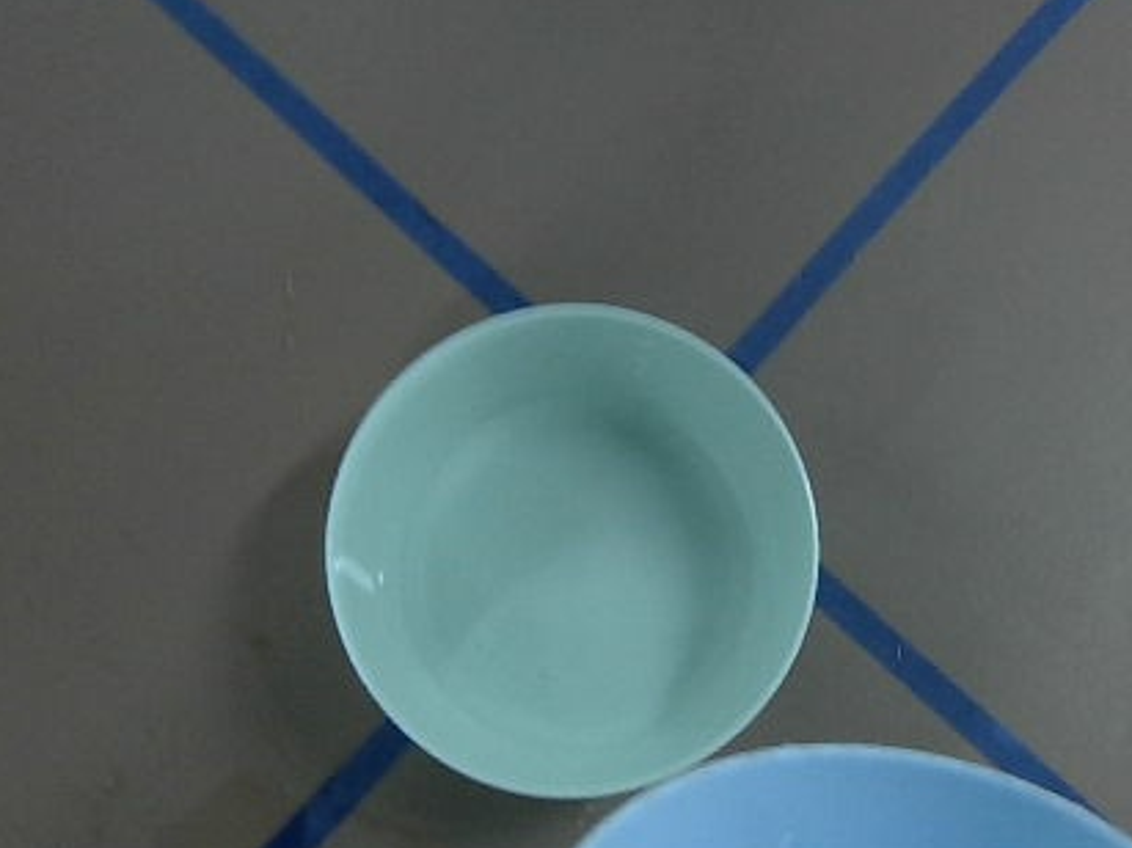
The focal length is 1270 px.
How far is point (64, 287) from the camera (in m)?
0.36
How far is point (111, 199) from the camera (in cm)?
37.3
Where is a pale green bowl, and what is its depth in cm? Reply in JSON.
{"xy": [574, 557], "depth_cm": 35.6}
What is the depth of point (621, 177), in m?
0.39
